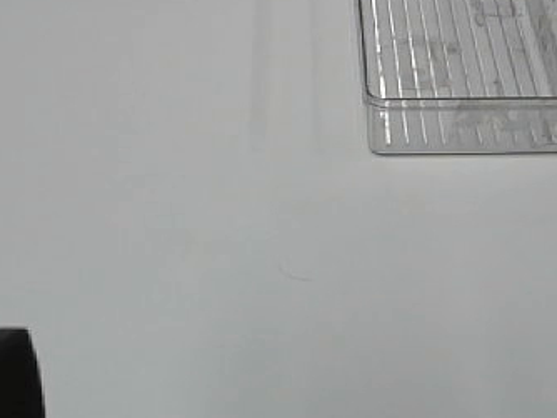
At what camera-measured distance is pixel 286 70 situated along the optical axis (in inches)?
20.18

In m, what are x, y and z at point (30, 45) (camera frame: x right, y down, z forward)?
(-0.153, -0.102, 0.530)

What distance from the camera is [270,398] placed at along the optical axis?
1.241 feet

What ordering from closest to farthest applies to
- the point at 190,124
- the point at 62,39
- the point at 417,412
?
the point at 417,412 → the point at 190,124 → the point at 62,39

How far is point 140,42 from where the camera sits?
1.741 feet

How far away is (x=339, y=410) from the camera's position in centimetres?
37.3

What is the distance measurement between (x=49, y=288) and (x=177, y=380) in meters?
0.083

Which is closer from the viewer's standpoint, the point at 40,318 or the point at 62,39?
the point at 40,318

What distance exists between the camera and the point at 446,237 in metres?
0.431

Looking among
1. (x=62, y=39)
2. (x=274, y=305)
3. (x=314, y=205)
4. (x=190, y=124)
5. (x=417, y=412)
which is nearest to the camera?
(x=417, y=412)

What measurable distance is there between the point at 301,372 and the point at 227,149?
14.6 centimetres

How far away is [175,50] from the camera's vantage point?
0.526 metres

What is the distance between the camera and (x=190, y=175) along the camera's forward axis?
462 millimetres

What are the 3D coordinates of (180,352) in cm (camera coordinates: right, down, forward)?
(-4.5, 6.6, 39.5)

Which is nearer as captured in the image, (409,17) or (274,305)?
(274,305)

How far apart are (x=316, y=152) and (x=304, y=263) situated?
7.7 centimetres

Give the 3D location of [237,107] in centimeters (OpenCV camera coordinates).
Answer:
(-2.4, -6.1, 49.4)

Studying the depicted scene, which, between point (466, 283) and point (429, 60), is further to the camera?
point (429, 60)

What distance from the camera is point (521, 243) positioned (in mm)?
427

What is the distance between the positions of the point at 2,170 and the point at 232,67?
5.72 inches

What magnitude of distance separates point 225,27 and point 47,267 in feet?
0.660

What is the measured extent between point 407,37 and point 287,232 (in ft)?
0.581

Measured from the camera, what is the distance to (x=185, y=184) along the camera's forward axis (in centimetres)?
45.8
